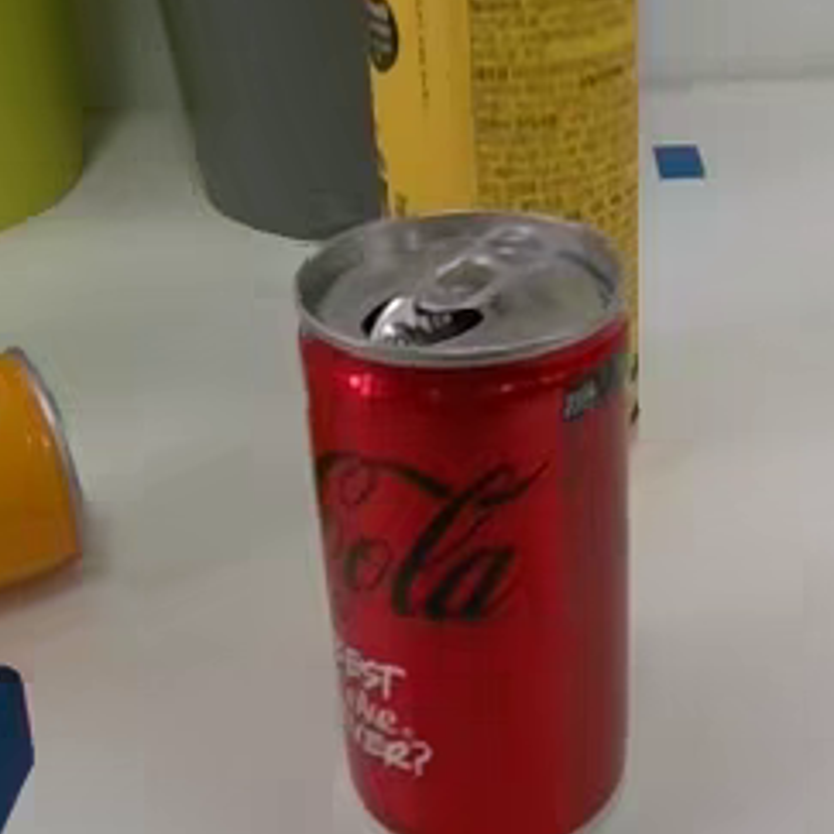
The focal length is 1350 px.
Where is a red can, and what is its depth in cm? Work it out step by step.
Pixel: (468, 537)
Opposite edges: (325, 543), (627, 531)
Size in the image = √((627 - 325)² + (543 - 531)²) = 302 px
True size ≈ 4.9 cm
Depth = focal length × true size / size in the image = 1350 × 4.9 / 302 = 21.9 cm
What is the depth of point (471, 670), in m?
0.21
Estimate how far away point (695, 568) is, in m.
0.31
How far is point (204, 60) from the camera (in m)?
0.47
